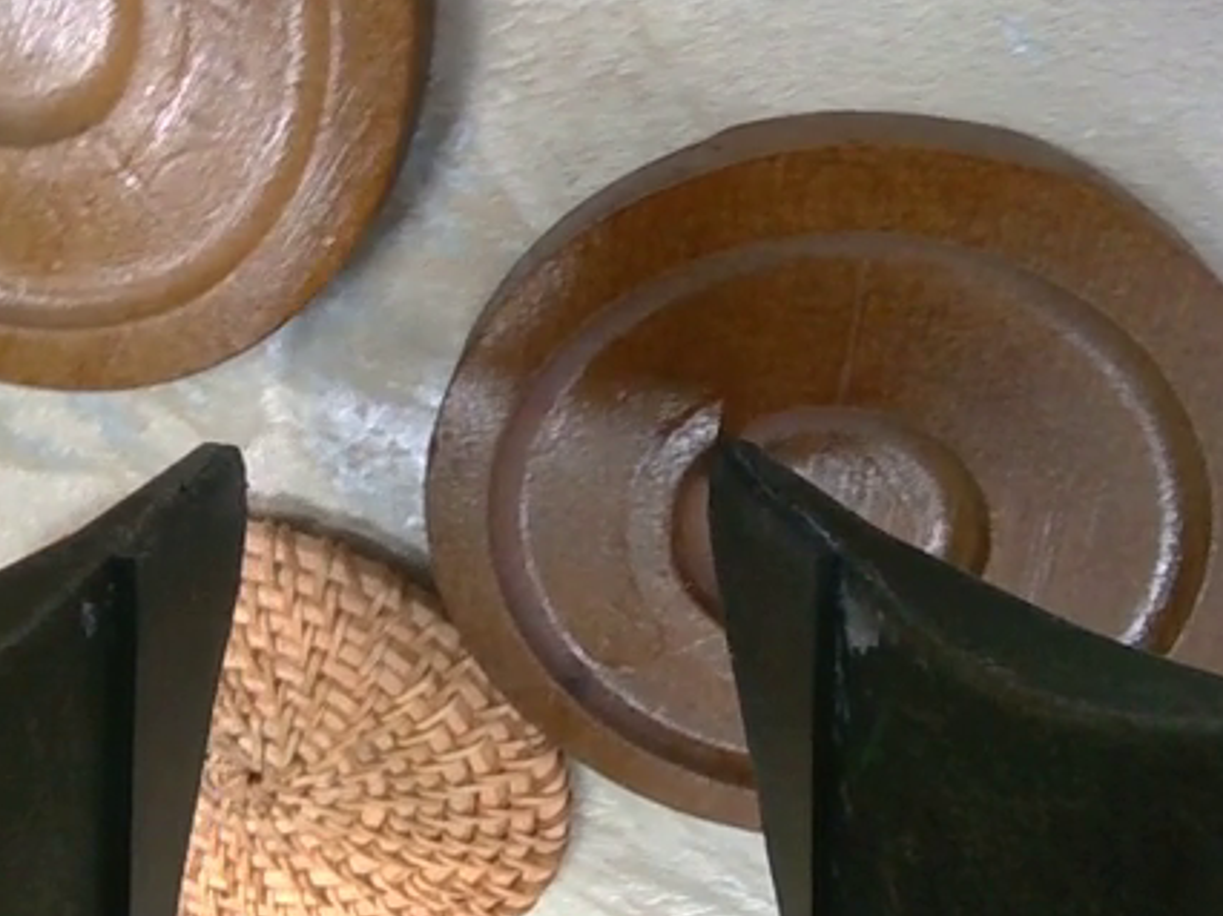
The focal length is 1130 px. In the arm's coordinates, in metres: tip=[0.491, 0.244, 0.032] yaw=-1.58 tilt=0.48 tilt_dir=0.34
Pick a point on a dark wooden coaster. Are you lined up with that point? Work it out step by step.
Dark wooden coaster: pixel (928, 311)
Spot straight below the gripper: (480, 448)
Gap right in the image ≈ 0.055 m
Gap up in the image ≈ 0.026 m
Image right, in the arm's axes = (cos(yaw), sin(yaw)) = (cos(-1.58), sin(-1.58)) = (-0.009, -1.000)
Image up, in the arm's axes = (-sin(yaw), cos(yaw)) = (1.000, -0.009)
Move = gap right · image right + gap up · image up = 0.055 · (-0.009, -1.000) + 0.026 · (1.000, -0.009) = (0.026, -0.055) m
New position = tip + move = (0.491, 0.244) + (0.026, -0.055) = (0.517, 0.189) m
Distance to move = √(0.026² + (-0.055)²) = 0.061 m
Lined up (within 0.02 m)? 0.061 ≥ 0.02, so no
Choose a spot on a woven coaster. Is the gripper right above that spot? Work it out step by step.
Woven coaster: pixel (380, 828)
Spot straight below the gripper: (480, 448)
Gap right in the image ≈ -0.019 m
Gap up in the image ≈ -0.083 m
Image right, in the arm's axes = (cos(yaw), sin(yaw)) = (cos(-1.58), sin(-1.58)) = (-0.009, -1.000)
Image up, in the arm's axes = (-sin(yaw), cos(yaw)) = (1.000, -0.009)
Move = gap right · image right + gap up · image up = -0.019 · (-0.009, -1.000) + (-0.083) · (1.000, -0.009) = (-0.083, 0.020) m
New position = tip + move = (0.491, 0.244) + (-0.083, 0.020) = (0.408, 0.264) m
Distance to move = √((-0.083)² + 0.020²) = 0.085 m
Lined up (within 0.02 m)? 0.085 ≥ 0.02, so no
